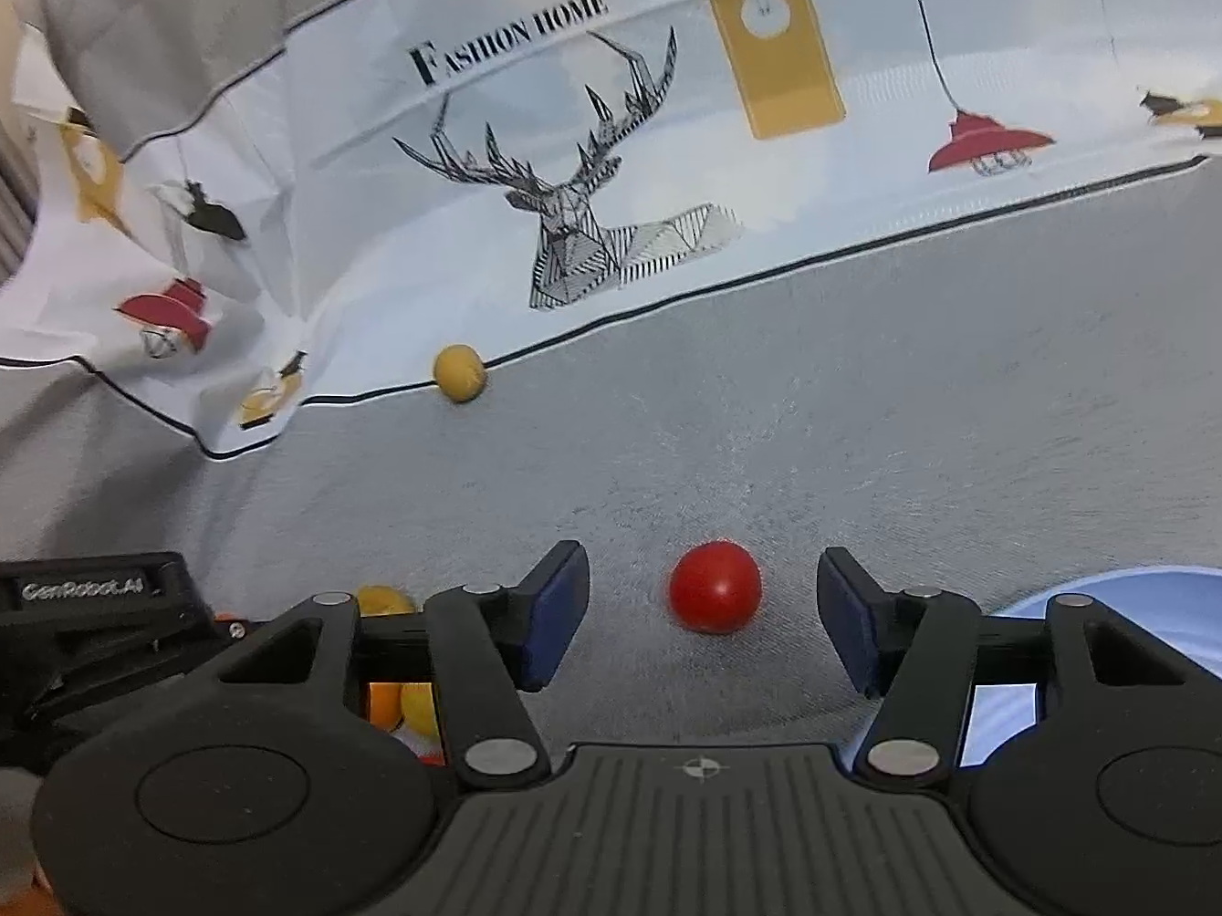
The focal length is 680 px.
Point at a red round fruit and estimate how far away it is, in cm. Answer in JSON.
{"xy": [717, 579], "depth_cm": 21.4}
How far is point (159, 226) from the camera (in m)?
0.324
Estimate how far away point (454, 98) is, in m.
0.388
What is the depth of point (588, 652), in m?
0.230
